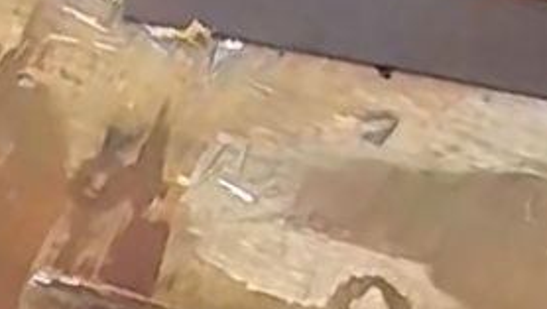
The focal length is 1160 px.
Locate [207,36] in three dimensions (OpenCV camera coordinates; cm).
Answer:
(-2.6, -4.7, 46.0)

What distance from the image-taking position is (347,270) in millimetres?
402

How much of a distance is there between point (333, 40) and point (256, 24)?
31 mm

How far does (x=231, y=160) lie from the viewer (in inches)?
16.85

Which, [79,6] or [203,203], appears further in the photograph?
[79,6]

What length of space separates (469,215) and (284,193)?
0.07m

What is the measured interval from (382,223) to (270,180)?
1.71 inches

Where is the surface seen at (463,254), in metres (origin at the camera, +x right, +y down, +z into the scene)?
(0.066, 0.035, 0.409)

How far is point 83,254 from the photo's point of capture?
39.8cm

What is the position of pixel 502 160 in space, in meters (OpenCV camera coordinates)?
(0.085, 0.002, 0.435)

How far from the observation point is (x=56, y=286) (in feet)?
1.28

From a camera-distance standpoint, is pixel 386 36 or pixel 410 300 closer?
pixel 410 300

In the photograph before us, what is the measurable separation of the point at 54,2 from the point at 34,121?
0.06 m

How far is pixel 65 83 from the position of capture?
1.462ft

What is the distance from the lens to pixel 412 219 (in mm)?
417

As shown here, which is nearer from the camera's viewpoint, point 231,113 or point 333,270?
point 333,270

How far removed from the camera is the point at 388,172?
0.43 meters

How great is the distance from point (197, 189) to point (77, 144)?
0.05m

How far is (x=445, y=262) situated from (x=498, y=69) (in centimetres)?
8.9

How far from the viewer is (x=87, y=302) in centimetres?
38.7

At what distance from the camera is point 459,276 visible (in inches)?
15.87
